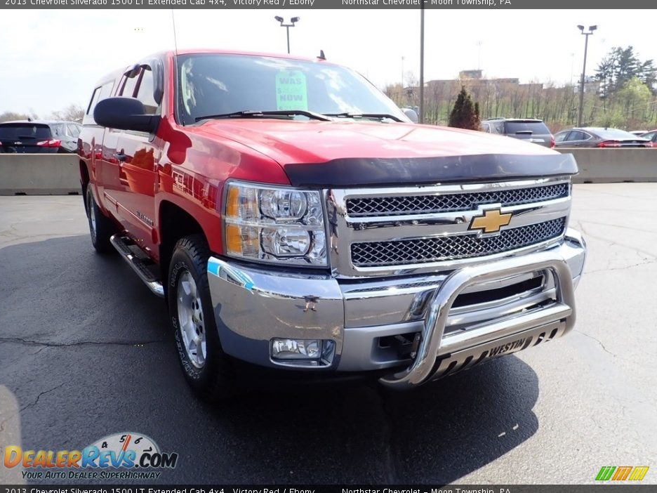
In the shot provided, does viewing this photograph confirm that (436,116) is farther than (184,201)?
Yes

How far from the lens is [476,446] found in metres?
2.47

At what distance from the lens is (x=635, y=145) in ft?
50.3

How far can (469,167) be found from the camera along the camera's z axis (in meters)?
2.27

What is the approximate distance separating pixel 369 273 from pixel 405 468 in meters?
0.92

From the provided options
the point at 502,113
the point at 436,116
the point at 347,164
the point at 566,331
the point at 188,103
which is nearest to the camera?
the point at 347,164

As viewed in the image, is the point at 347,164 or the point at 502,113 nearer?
the point at 347,164

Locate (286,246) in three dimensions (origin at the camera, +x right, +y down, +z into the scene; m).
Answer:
(-0.18, 0.00, 2.14)

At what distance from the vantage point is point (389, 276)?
2.18 metres

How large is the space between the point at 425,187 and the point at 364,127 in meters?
0.99

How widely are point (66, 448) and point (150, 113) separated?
2.19m

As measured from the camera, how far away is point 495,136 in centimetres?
305

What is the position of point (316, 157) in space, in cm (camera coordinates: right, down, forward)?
(-5, -37, 214)

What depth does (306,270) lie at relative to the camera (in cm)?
214

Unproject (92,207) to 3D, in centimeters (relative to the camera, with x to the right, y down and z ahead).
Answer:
(-284, -47, 620)

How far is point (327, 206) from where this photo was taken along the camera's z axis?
82.1 inches

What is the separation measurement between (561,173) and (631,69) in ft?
246

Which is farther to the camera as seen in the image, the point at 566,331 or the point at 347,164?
the point at 566,331

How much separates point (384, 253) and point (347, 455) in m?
0.98

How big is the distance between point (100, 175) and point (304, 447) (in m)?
3.74

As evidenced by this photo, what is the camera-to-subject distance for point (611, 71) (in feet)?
215

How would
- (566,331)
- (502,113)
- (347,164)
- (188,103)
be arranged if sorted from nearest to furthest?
(347,164) < (566,331) < (188,103) < (502,113)

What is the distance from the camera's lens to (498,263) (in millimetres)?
2277
